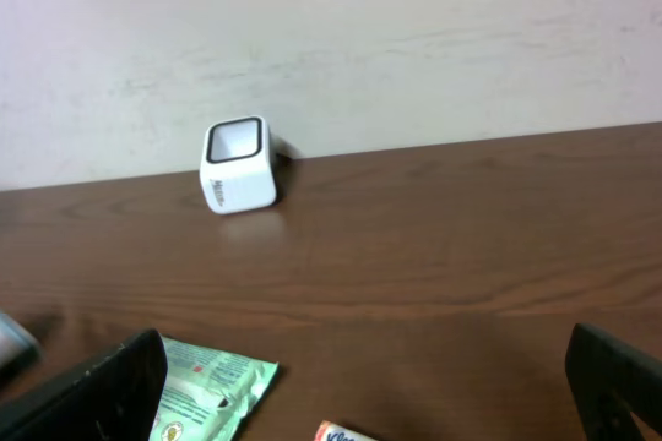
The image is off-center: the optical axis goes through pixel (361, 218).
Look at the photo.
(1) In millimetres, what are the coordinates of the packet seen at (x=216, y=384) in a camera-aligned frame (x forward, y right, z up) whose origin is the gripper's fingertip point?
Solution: [163, -95, -73]
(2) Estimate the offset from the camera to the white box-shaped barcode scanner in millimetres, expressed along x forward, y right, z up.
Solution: [472, -149, 59]
